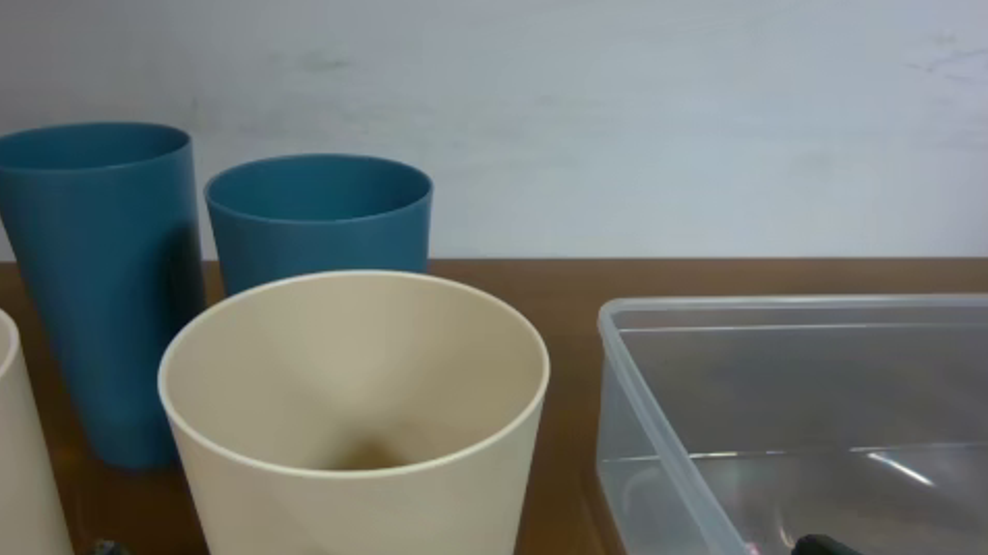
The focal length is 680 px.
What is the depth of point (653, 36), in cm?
57.4
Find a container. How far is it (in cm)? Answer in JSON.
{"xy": [866, 419], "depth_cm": 38.7}
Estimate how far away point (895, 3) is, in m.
0.584
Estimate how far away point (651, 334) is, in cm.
34.4
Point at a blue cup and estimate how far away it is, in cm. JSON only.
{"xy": [92, 187], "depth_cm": 27.9}
